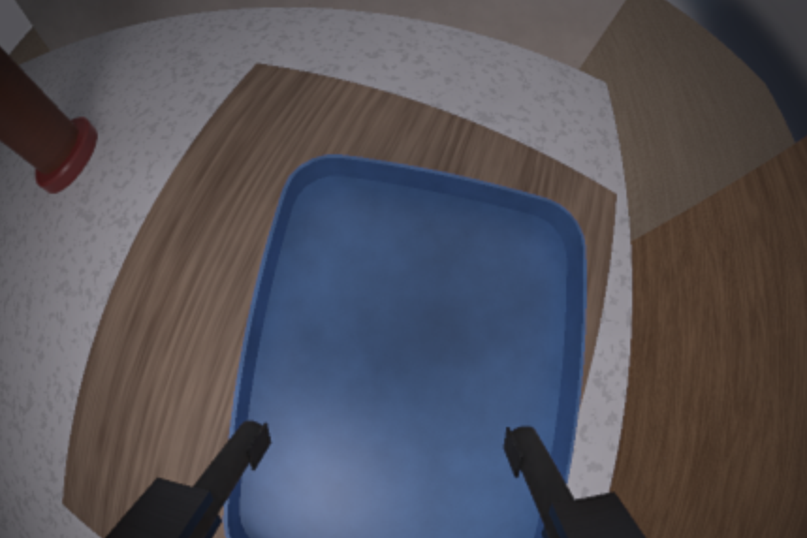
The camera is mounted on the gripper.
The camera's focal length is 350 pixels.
### Operator question: how far should I jog the arm left/right and up/down to center on the point at (380,126)? In m, please. Just the number. Use signs: + is right and down.
(-0.014, -0.172)

### What is the depth gap between the gripper fingertips and the tray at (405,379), along the approach direction only? In m, please. Just the number.
0.088

### Relative to where the hand is now, is the point at (196,380) left or right?
left

### On which side, left or right, of the fingers is the point at (190,412)?
left

### Tell me how far into the scene the point at (196,380) sits, measured from the camera. In m, please. Just the number.
0.208

### L/R offset to the tray from the tips? In m, please. Just the number. Count right as positive.
0.007

